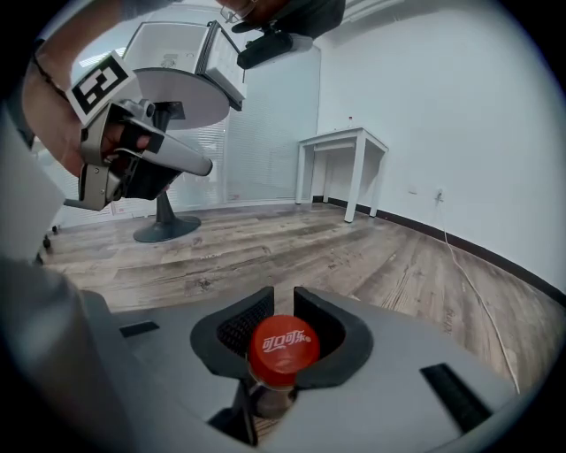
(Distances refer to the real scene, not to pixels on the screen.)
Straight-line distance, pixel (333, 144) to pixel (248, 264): 1.19 m.
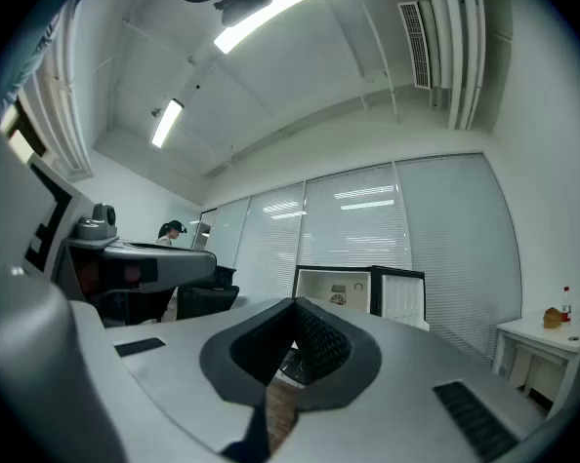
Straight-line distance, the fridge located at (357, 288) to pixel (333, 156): 1.61 m.
